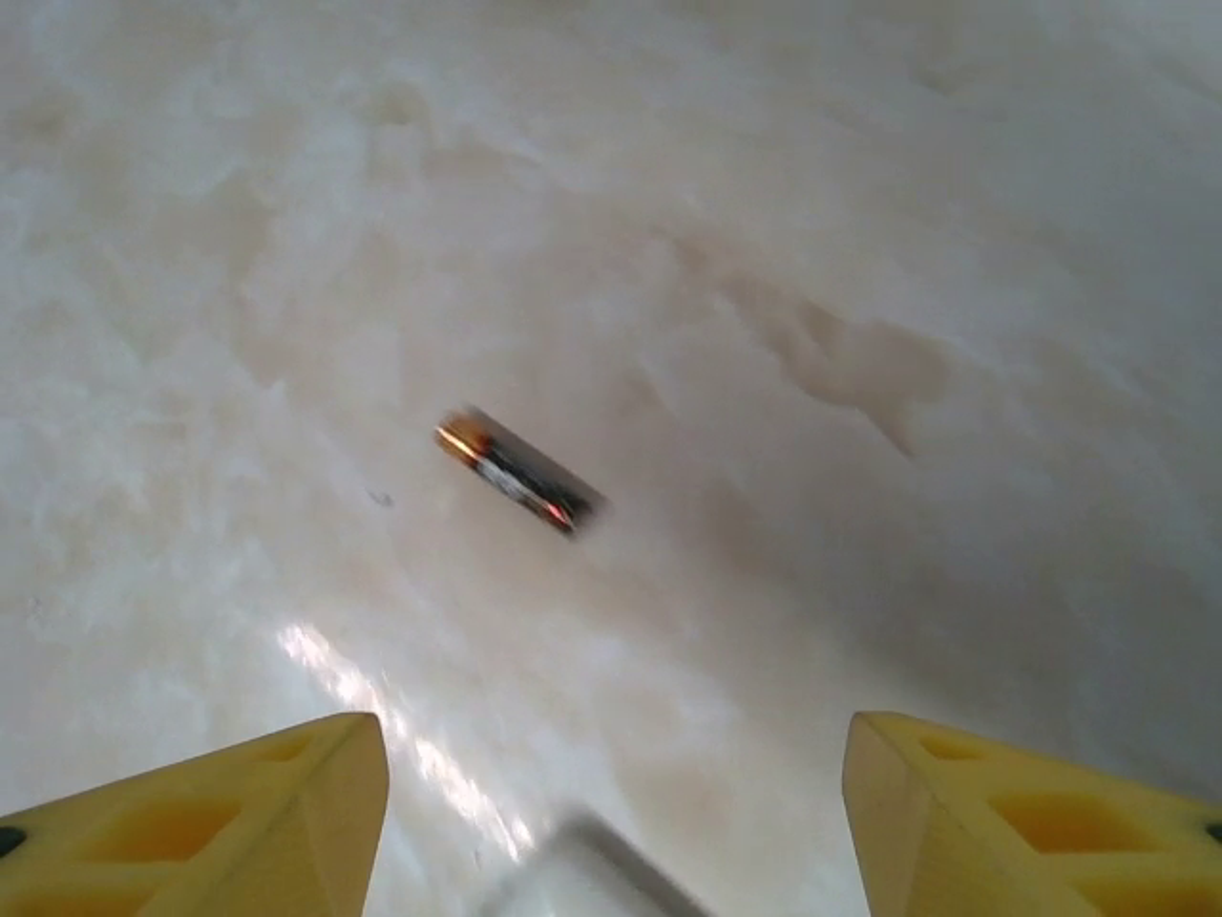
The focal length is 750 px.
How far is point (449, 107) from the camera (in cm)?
20.9
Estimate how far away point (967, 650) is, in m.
0.174
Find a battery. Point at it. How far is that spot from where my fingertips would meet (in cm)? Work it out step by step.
Where the fingertips would meet: pixel (616, 750), depth ≈ 9.3 cm
Battery: pixel (468, 434), depth ≈ 18.9 cm
Ahead = object depth - fingertip depth = 18.9 - 9.3 = 9.6 cm
Right of the fingertips ≈ -3.7 cm
Down from the fingertips ≈ -4.3 cm
Straight-line distance = √(ahead² + right² + down²) = √(9.6² + (-3.7)² + (-4.3)²) = 11.2 cm
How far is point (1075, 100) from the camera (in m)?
0.184
